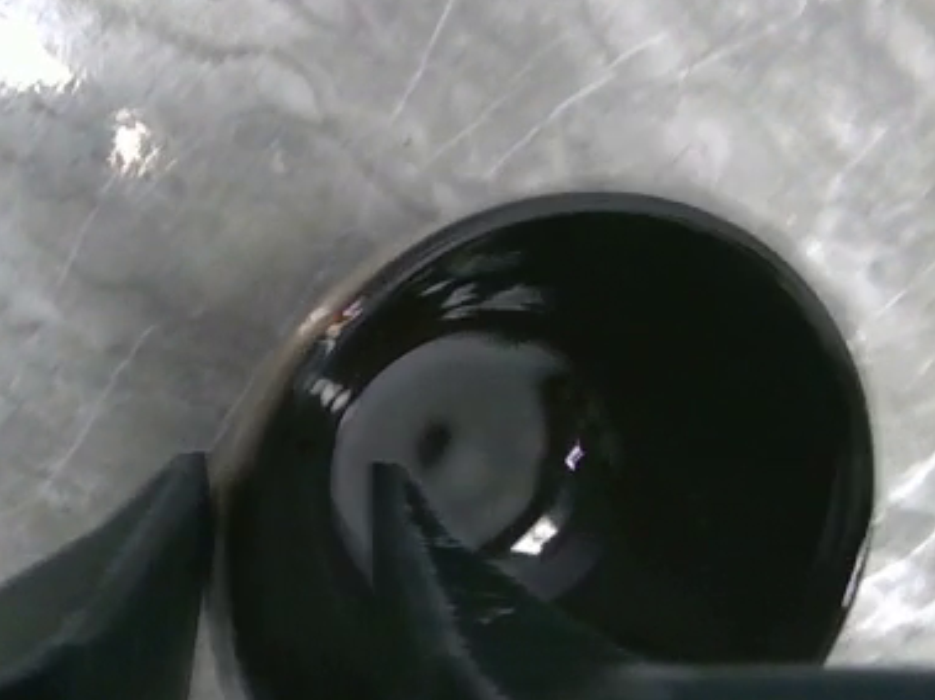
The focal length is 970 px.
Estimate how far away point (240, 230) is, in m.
0.18
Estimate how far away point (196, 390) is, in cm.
18.7
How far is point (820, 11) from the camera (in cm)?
21.0
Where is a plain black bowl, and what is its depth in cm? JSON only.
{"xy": [610, 385], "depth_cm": 18.4}
